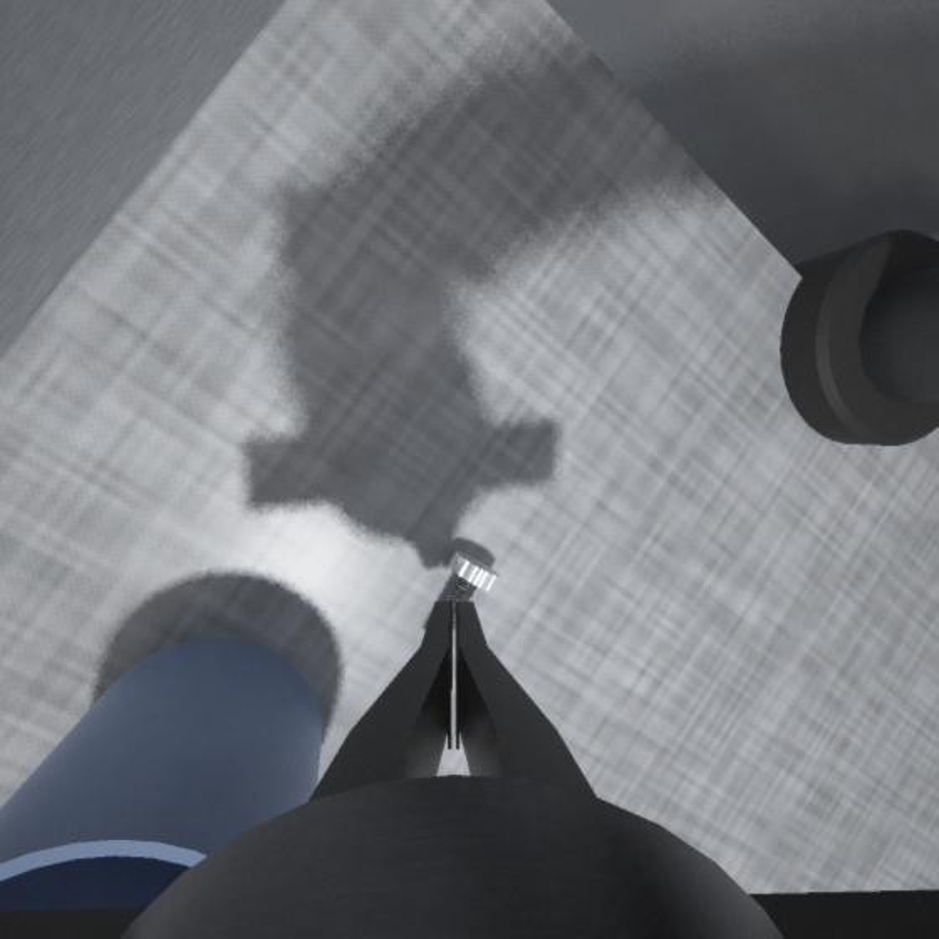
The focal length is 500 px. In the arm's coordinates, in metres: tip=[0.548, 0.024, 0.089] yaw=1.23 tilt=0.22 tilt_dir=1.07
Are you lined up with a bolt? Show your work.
Bolt: pixel (470, 579)
Going straight down, the gripper lands at: (425, 579)
Offset right in the image ≈ 0.012 m
Offset up in the image ≈ 0.004 m
Image right, in the arm's axes = (cos(yaw), sin(yaw)) = (cos(1.23), sin(1.23)) = (0.334, 0.942)
Image up, in the arm's axes = (-sin(yaw), cos(yaw)) = (-0.942, 0.334)
Move = offset right · image right + offset up · image up = 0.012 · (0.334, 0.942) + 0.004 · (-0.942, 0.334) = (0.000, 0.013) m
Target = tip + move = (0.548, 0.024) + (0.000, 0.013) = (0.548, 0.037) m
Distance to move = √(0.000² + 0.013²) = 0.013 m
Lined up (within 0.02 m)? 0.013 < 0.02, so yes
